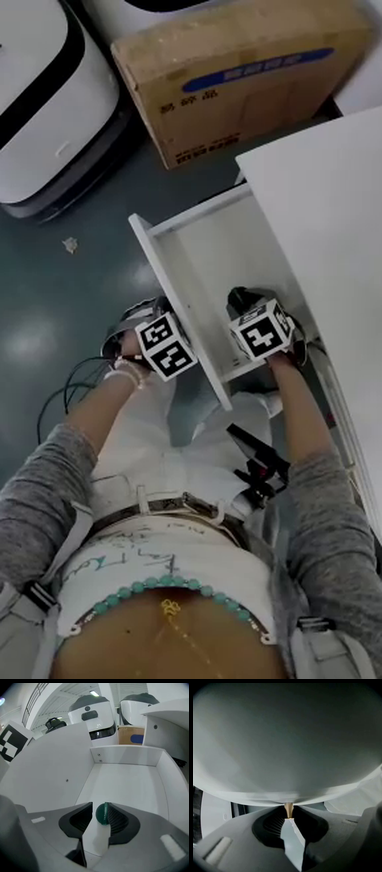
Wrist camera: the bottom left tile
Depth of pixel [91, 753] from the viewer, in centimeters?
23.4 cm.

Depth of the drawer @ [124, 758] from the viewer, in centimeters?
19.6 cm.

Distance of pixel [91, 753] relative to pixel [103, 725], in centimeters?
50.4 cm.

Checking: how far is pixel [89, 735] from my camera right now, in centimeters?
19.8 cm.

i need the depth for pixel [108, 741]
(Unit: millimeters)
579 mm.

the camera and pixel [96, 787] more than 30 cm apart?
No.

